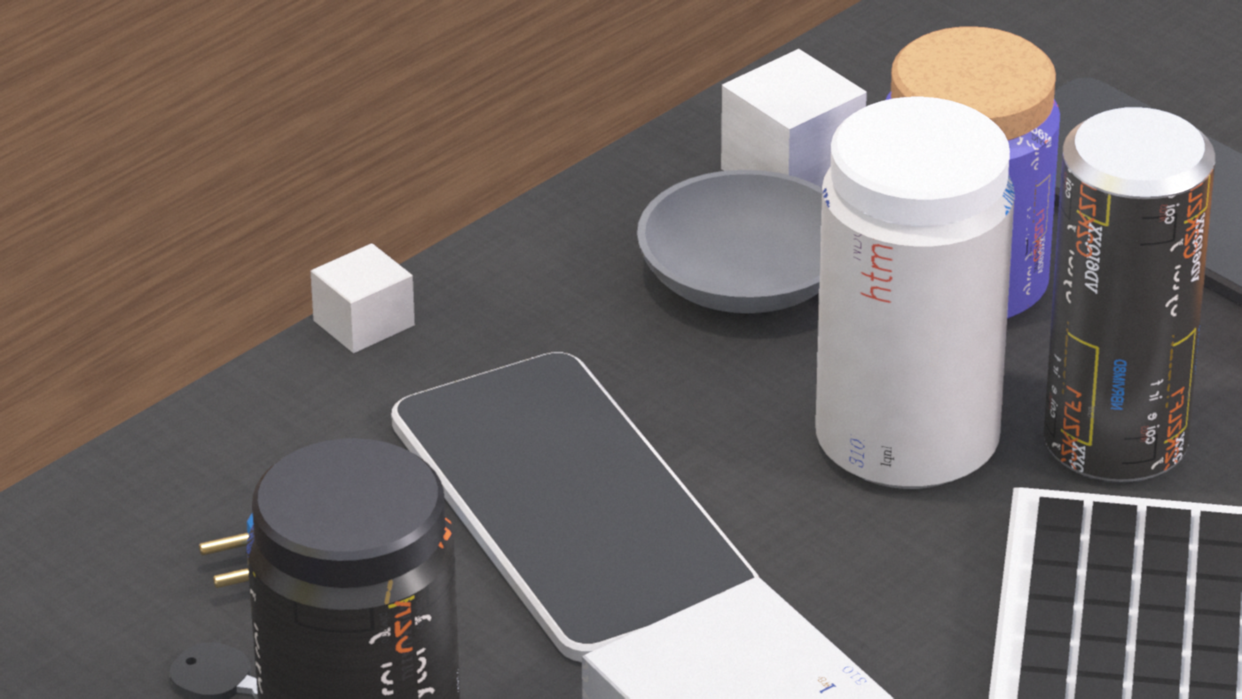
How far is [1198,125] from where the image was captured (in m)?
1.762

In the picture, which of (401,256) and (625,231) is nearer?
(625,231)

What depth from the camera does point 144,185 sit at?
317.7 cm

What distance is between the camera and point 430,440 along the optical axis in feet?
5.204

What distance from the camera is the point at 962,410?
5.092 ft

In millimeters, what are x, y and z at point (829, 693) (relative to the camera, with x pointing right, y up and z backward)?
(69, -114, -1443)

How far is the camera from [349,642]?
4.524 ft

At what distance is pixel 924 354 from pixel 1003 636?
10.8 cm

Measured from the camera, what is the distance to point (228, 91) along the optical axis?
10.747ft

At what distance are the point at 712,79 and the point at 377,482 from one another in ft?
6.292

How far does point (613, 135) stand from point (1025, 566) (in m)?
1.731

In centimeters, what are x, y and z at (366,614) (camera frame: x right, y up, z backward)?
(-8.0, -8.4, -137.3)

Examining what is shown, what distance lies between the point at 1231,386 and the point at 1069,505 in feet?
0.379

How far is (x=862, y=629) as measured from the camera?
1513 millimetres

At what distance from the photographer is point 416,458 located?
1.400 metres

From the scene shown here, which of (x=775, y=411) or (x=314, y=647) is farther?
(x=775, y=411)

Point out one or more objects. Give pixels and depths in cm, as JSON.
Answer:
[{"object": "block", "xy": [786, 117], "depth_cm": 169.6}, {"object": "phone", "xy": [569, 500], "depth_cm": 155.8}]

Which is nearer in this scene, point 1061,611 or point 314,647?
point 314,647
